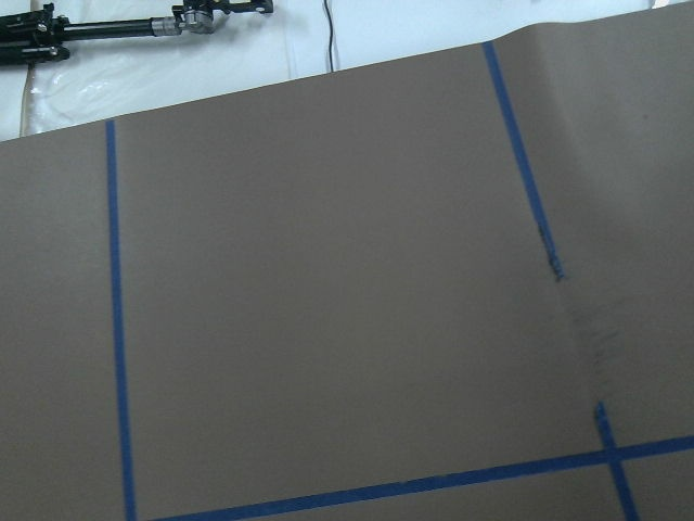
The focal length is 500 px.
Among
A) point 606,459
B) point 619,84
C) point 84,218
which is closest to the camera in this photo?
point 606,459

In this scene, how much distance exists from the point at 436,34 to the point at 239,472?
1.770ft

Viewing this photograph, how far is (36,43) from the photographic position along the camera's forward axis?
664 millimetres

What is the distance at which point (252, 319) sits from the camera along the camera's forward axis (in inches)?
18.14

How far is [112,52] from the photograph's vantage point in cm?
67.2

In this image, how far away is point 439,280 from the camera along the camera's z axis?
44.9 centimetres

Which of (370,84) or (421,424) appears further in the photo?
(370,84)

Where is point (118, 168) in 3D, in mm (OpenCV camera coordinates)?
(-235, -97, 518)

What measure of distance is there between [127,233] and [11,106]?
0.33 meters

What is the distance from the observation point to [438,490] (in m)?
0.41

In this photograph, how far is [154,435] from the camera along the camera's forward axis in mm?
444

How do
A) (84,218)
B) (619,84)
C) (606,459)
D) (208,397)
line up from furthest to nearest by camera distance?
(84,218), (619,84), (208,397), (606,459)

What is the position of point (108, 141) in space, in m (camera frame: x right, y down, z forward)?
(-0.250, -0.128, 0.529)

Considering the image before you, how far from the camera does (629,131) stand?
464mm

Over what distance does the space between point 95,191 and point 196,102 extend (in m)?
0.14

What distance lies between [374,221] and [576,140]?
201 millimetres

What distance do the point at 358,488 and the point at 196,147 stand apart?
0.36 m

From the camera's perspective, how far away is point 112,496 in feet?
1.43

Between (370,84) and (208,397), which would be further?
(370,84)

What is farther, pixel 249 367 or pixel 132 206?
pixel 132 206

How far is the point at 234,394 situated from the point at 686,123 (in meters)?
0.48

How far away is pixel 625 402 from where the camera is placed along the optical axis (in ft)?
1.33

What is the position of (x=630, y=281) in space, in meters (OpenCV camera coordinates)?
(0.241, 0.015, 0.429)
